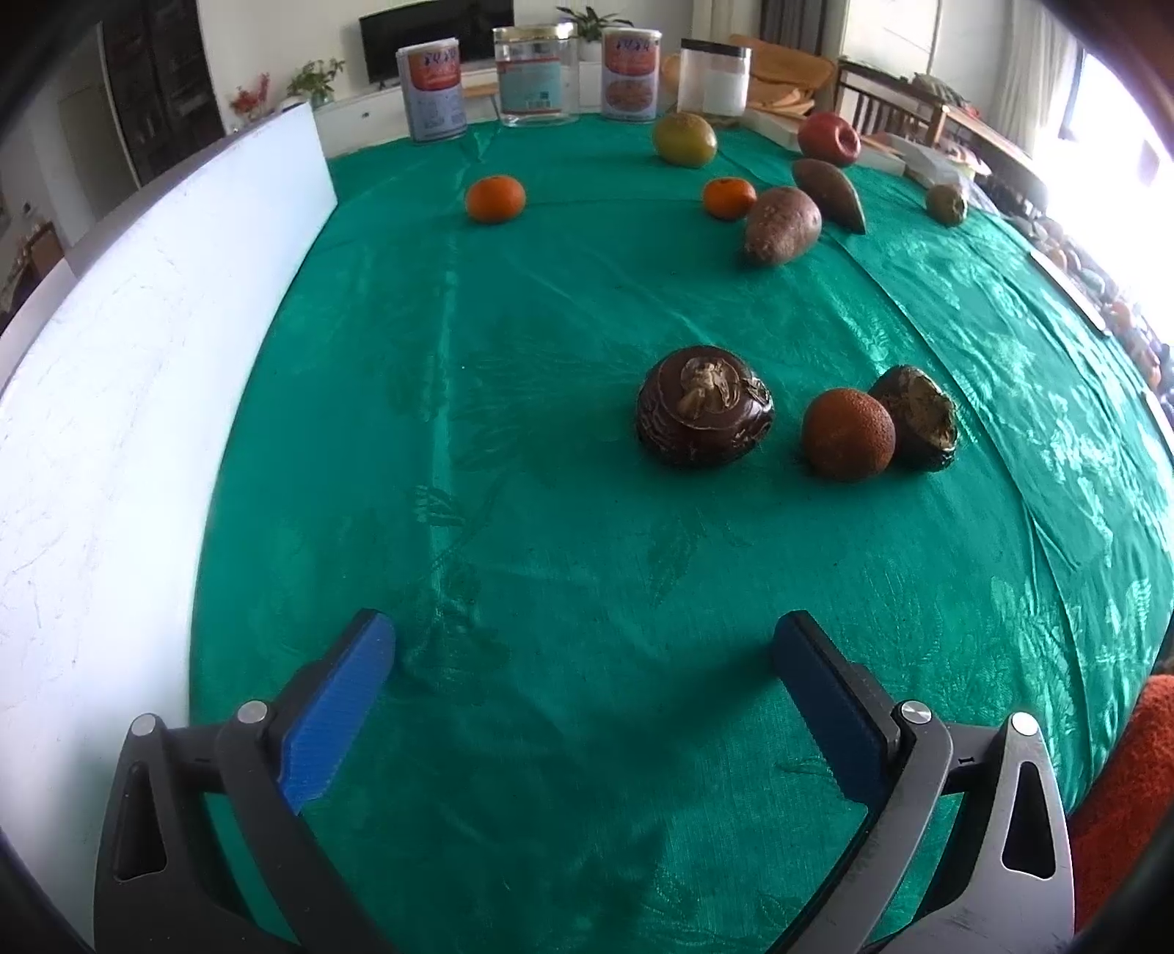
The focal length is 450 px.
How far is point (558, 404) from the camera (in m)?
0.153
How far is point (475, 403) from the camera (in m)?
0.154
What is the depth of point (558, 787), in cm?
9.2
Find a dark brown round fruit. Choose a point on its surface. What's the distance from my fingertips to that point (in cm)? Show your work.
Where the fingertips would meet: pixel (581, 603), depth: about 13.1 cm
Dark brown round fruit: pixel (703, 409), depth: about 12.6 cm
Forward = object depth - fingertip depth = 12.6 - 13.1 = -0.5 cm
Right of the fingertips: about 3.5 cm
Down from the fingertips: about -5.7 cm
Distance = sqrt(forward^2 + right^2 + down^2) = sqrt((-0.5)^2 + 3.5^2 + (-5.7)^2) = 6.7 cm
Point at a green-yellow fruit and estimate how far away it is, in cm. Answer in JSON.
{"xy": [682, 137], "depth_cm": 26.7}
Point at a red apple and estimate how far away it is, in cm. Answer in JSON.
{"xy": [829, 137], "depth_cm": 30.5}
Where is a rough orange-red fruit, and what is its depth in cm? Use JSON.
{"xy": [495, 200], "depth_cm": 21.8}
